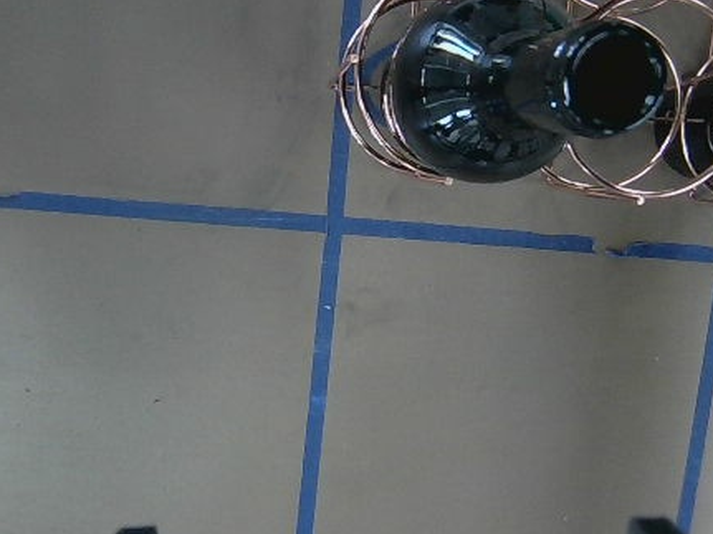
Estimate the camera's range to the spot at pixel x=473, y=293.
About 45.1 centimeters from the camera.
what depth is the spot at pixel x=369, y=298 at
About 44.4 centimeters.
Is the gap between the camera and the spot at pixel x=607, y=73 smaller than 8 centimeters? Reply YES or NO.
NO
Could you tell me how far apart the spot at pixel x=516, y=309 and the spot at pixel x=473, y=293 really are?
Best guess: 2.8 centimeters.
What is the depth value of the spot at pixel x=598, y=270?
I'd estimate 45.7 centimeters.
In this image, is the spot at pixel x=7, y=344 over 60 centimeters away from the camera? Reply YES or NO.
NO
